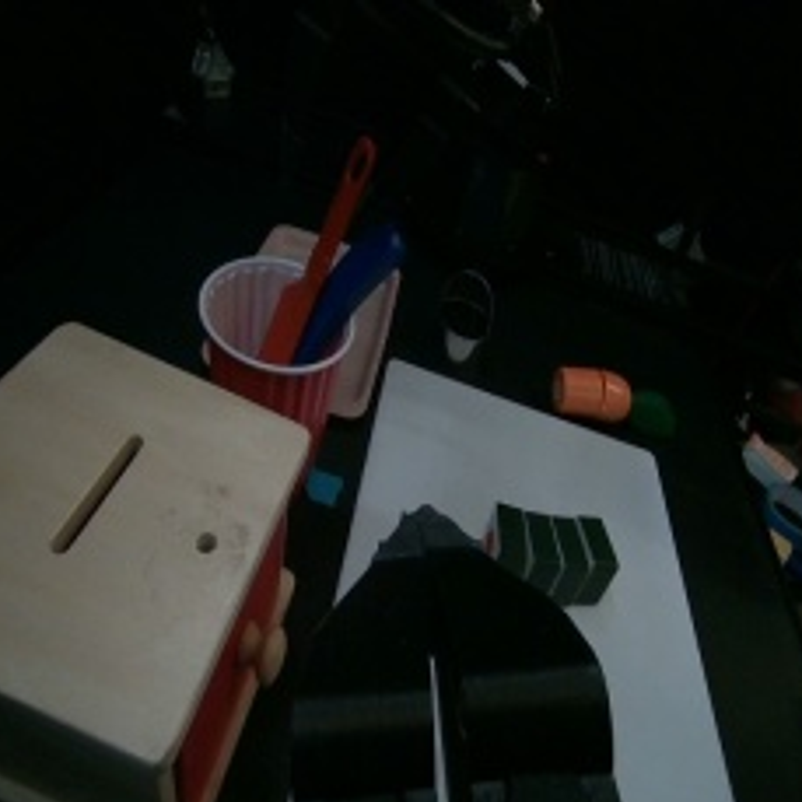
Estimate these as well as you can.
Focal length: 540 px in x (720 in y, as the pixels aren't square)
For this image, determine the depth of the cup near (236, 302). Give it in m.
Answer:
0.387 m.
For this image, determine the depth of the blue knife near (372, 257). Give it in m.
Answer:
0.345 m.
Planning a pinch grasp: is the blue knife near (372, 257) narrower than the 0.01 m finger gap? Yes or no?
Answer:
No.
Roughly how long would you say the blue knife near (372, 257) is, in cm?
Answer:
9.8 cm.
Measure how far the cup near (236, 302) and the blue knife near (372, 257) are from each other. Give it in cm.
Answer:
11.0 cm.
